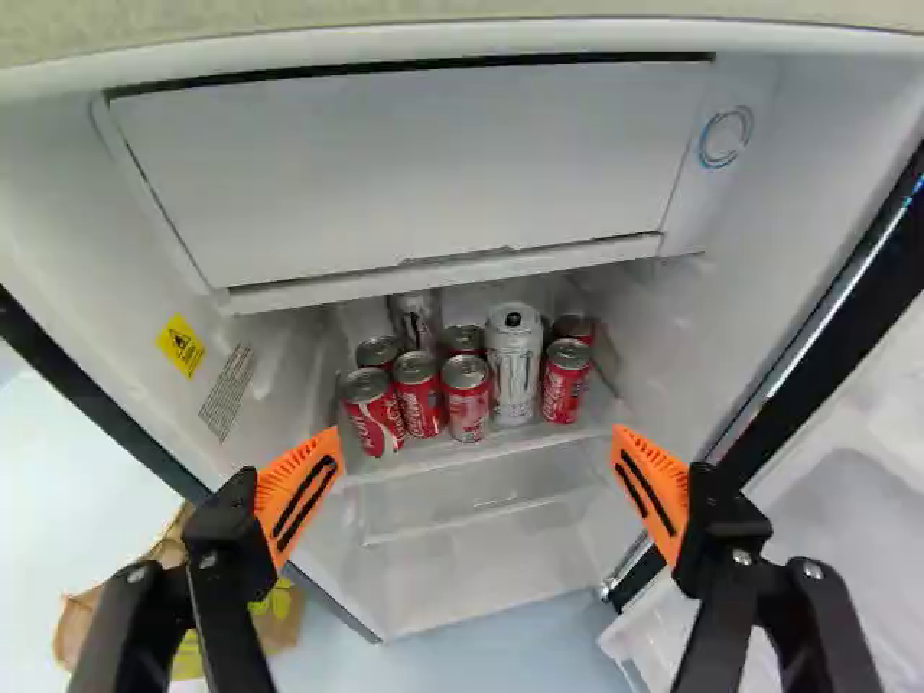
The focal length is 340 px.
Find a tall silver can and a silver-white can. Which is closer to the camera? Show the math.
Tall silver can: at (415, 311), depth ≈ 43.2 cm
Silver-white can: at (514, 324), depth ≈ 37.2 cm
Comparison: 37.2 < 43.2
Closer: silver-white can
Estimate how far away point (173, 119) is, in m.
0.16
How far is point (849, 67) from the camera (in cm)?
17.1
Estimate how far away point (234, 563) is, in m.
0.10
